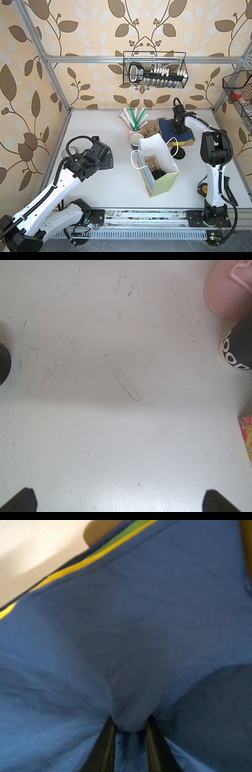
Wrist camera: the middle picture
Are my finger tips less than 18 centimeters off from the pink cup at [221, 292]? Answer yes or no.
no
